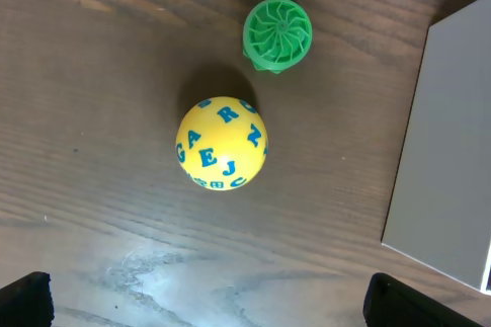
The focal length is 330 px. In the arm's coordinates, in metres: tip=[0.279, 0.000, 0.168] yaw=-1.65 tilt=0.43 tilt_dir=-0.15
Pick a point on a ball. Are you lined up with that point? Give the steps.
Ball: pixel (222, 144)
Spot straight below the gripper: (194, 208)
Offset right in the picture ≈ 0.016 m
Offset up in the picture ≈ 0.049 m
Picture right, in the arm's axes = (cos(yaw), sin(yaw)) = (cos(-1.65), sin(-1.65)) = (-0.079, -0.997)
Picture up, in the arm's axes = (-sin(yaw), cos(yaw)) = (0.997, -0.079)
Move = offset right * picture right + offset up * picture up = 0.016 * (-0.079, -0.997) + 0.049 * (0.997, -0.079) = (0.048, -0.020) m
Goal = tip + move = (0.279, 0.000) + (0.048, -0.020) = (0.327, -0.020) m
Length of the move = sqrt(0.048^2 + (-0.020)^2) = 0.052 m
Lined up (within 0.02 m)? 0.052 >= 0.02, so no
